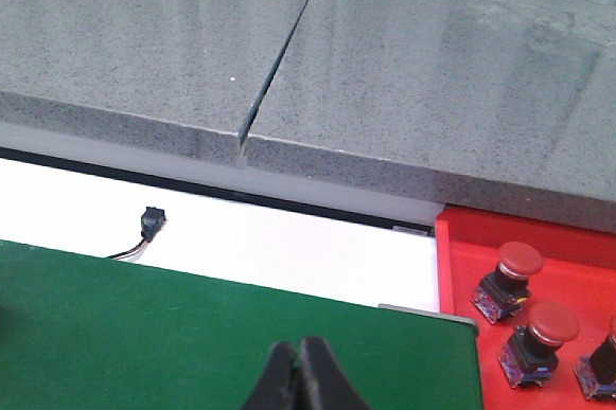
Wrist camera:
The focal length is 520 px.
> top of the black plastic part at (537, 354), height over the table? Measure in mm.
Its top is 57 mm up.
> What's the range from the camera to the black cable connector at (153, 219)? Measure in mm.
It's roughly 544 mm from the lens.
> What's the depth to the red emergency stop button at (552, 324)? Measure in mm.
Its depth is about 404 mm.
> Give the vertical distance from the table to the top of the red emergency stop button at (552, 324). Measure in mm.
It reaches 81 mm.
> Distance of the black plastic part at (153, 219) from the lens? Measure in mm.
544 mm.
